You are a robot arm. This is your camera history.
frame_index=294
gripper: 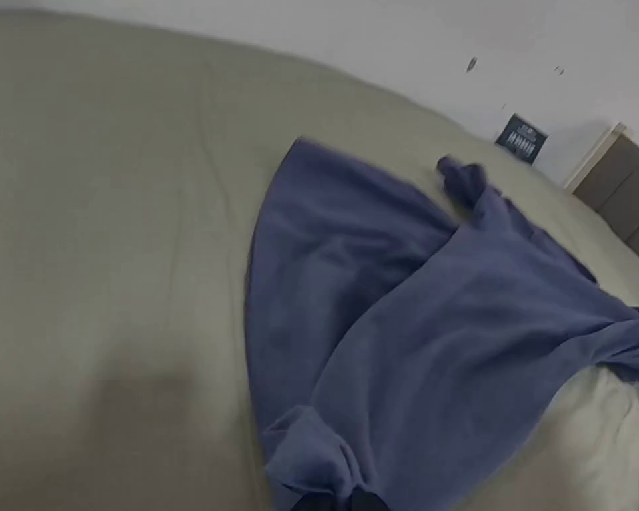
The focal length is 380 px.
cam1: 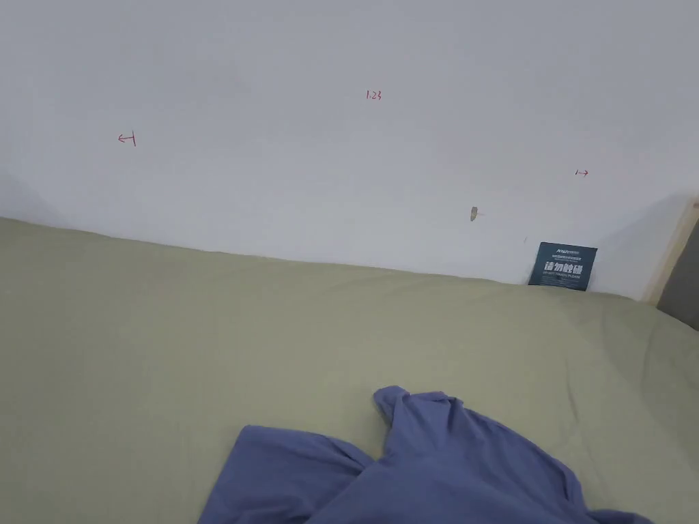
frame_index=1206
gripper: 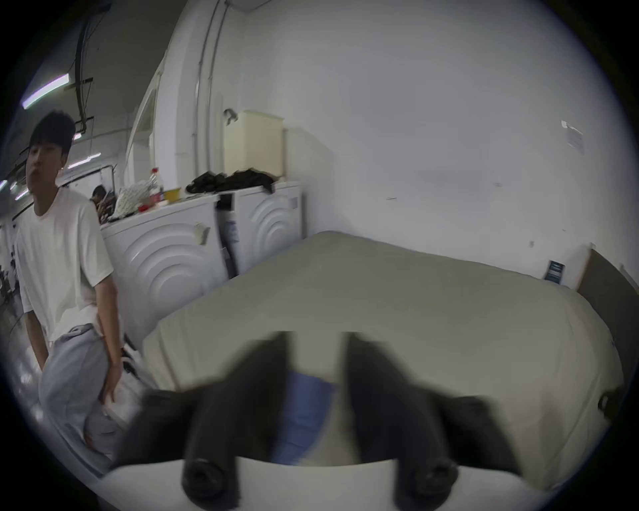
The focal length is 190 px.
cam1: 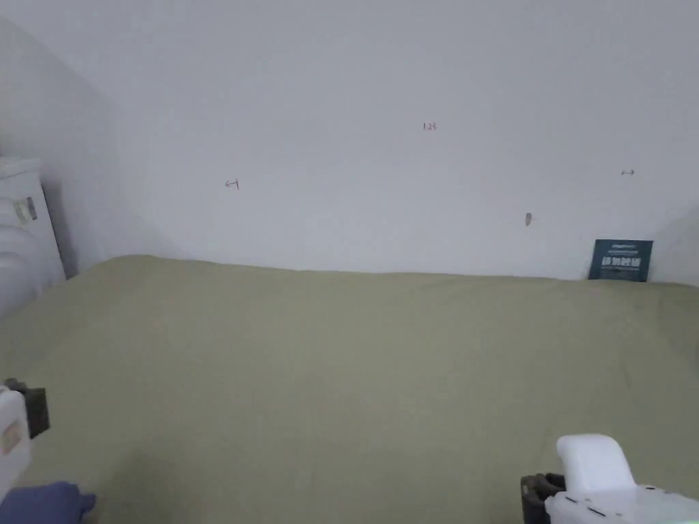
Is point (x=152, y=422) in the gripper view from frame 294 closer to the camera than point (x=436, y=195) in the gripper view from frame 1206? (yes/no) Yes.
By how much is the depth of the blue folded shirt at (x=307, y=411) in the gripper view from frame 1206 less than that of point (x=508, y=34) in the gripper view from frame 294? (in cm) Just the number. 63.3
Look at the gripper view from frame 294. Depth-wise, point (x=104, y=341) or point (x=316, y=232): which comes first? point (x=104, y=341)
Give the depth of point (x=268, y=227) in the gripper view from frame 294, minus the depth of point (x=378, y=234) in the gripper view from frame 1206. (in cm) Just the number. -93.4
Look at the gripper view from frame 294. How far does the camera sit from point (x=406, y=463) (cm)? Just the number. 16.2
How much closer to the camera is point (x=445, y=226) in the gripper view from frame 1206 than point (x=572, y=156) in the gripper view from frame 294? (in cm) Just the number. 23.5
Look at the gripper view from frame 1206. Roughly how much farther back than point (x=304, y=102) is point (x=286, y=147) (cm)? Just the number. 22.3
